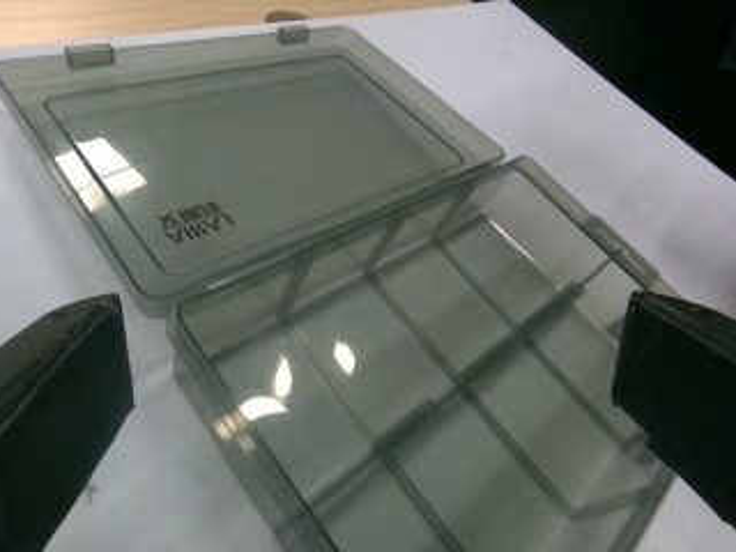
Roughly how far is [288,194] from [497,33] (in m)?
0.312

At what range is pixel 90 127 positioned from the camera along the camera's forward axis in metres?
0.211

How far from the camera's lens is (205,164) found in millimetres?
225

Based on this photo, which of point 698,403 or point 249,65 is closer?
point 698,403

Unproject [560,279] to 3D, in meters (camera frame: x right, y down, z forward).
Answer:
(0.100, 0.002, 0.271)

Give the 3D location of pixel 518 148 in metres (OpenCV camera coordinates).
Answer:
(0.100, -0.086, 0.345)

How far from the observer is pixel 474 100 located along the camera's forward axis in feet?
1.189

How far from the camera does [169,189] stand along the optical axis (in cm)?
20.9

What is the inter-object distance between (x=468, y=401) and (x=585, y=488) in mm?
57

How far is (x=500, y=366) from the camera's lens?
0.736 feet

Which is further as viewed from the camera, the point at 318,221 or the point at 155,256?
the point at 318,221

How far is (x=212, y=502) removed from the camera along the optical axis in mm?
149

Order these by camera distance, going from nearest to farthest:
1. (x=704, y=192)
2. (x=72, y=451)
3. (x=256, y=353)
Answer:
(x=72, y=451) → (x=256, y=353) → (x=704, y=192)

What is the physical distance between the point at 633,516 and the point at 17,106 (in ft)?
0.901

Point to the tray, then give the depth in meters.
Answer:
[369, 334], 0.207 meters

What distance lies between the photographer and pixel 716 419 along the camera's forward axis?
0.256 ft

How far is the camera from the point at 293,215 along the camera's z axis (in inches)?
9.02
